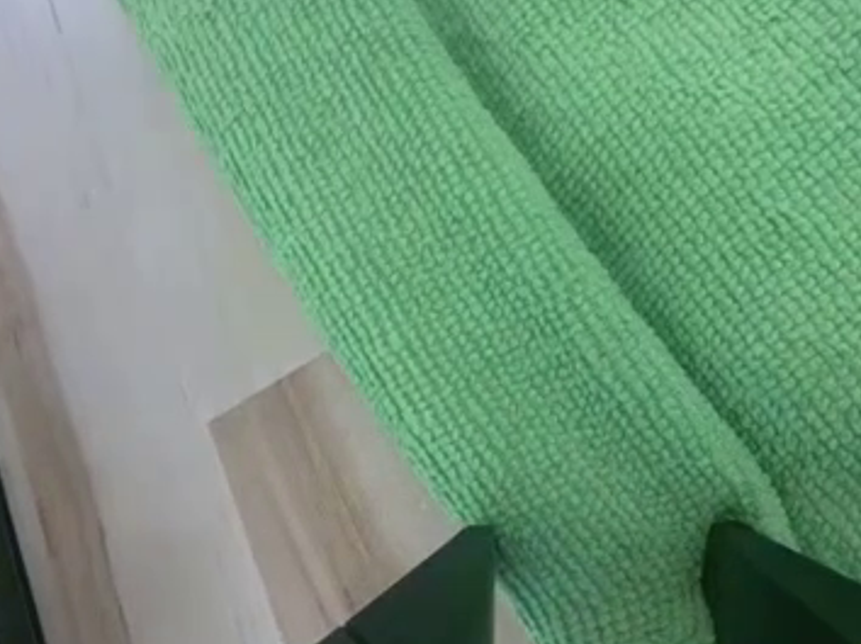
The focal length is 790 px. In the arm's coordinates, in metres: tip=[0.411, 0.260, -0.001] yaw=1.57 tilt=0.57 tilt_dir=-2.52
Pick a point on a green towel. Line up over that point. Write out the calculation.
Green towel: at (798, 253)
Spot straight below the gripper: (605, 550)
Gap right in the image ≈ 0.027 m
Gap up in the image ≈ 0.041 m
Image right, in the arm's axes = (cos(yaw), sin(yaw)) = (cos(1.57), sin(1.57)) = (0.001, 1.000)
Image up, in the arm's axes = (-sin(yaw), cos(yaw)) = (-1.000, 0.001)
Move = gap right × image right + gap up × image up = 0.027 × (0.001, 1.000) + 0.041 × (-1.000, 0.001) = (-0.041, 0.027) m
Goal = tip + move = (0.411, 0.260) + (-0.041, 0.027) = (0.370, 0.287) m
Length of the move = √((-0.041)² + 0.027²) = 0.049 m
Already lined up (within 0.02 m)? 0.049 ≥ 0.02, so no
